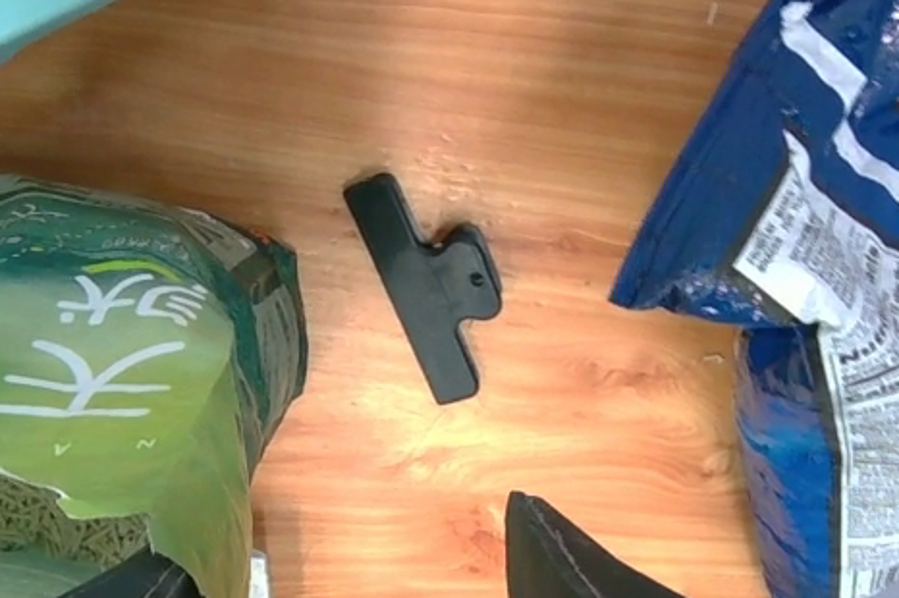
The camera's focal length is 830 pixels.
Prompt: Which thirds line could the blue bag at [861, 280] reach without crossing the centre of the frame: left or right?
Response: right

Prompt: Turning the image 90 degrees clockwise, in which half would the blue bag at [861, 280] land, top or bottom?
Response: bottom

